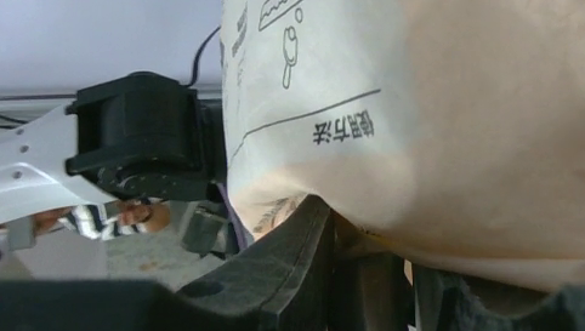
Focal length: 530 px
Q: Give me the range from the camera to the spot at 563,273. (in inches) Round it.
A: I'd estimate 3 in.
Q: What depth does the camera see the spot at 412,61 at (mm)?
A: Estimated at 101 mm.
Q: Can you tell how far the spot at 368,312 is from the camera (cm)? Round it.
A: That's 11 cm.
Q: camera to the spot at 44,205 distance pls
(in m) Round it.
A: Somewhere near 0.42 m.
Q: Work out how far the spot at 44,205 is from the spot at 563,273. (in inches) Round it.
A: Best guess: 16 in.
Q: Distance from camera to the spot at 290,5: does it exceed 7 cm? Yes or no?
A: Yes
